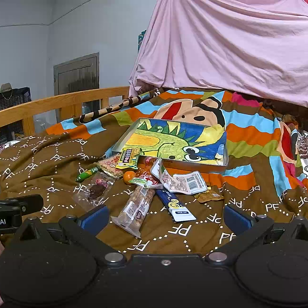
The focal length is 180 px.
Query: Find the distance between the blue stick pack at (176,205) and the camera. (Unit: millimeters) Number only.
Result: 330
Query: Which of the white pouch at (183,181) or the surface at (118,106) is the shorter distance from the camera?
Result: white pouch at (183,181)
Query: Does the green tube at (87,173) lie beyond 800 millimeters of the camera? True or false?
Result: false
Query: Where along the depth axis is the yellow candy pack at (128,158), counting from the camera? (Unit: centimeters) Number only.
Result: 47.0
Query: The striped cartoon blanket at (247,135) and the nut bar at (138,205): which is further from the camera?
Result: striped cartoon blanket
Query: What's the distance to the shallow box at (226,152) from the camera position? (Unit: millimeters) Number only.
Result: 517
